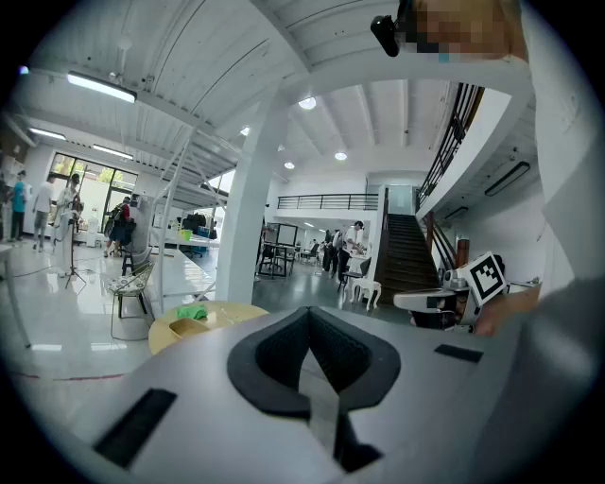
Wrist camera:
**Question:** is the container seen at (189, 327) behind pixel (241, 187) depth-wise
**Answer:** no

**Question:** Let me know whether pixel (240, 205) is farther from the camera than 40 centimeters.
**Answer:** yes

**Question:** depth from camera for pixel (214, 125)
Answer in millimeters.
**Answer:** ~1961 millimeters

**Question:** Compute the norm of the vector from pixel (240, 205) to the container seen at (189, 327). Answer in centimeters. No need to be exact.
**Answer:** ~88 centimeters

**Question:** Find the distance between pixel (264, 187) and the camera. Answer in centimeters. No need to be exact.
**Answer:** ~122 centimeters

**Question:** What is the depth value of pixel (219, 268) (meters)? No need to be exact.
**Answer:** ~1.10 meters

